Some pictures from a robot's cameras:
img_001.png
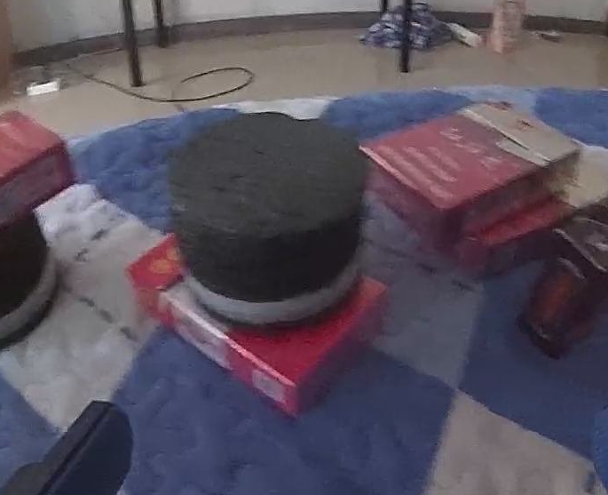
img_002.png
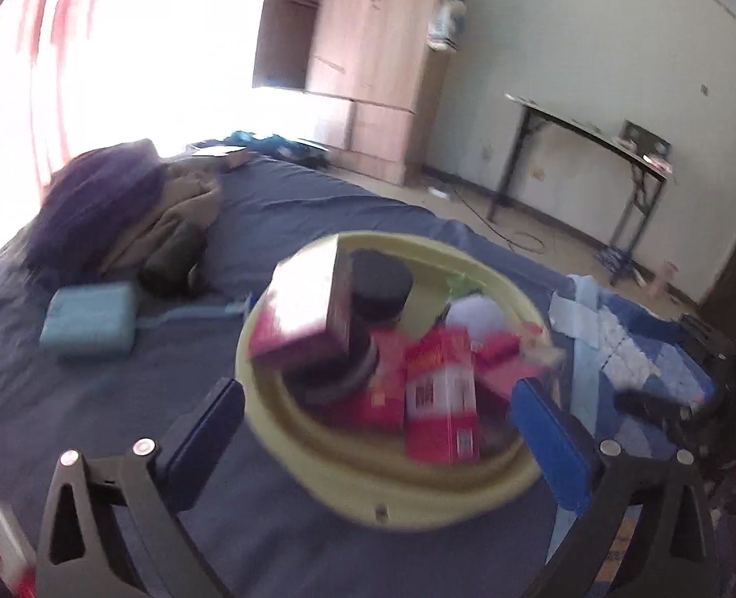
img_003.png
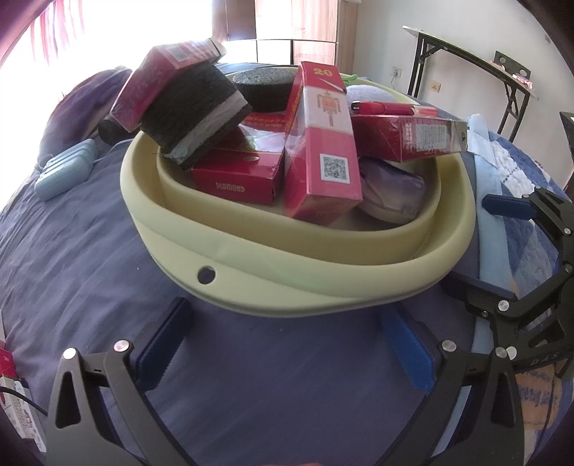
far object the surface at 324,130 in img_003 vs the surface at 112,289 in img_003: surface at 112,289 in img_003
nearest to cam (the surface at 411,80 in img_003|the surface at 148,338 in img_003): surface at 148,338 in img_003
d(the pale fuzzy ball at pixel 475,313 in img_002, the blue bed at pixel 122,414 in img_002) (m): 0.307
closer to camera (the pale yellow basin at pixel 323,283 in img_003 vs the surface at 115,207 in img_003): pale yellow basin at pixel 323,283 in img_003
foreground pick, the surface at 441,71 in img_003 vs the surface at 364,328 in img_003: surface at 364,328 in img_003
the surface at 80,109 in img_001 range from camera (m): 1.437
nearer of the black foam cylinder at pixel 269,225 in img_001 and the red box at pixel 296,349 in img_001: black foam cylinder
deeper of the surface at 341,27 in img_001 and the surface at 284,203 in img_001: surface at 341,27 in img_001
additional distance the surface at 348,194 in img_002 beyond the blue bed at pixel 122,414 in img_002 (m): 0.302
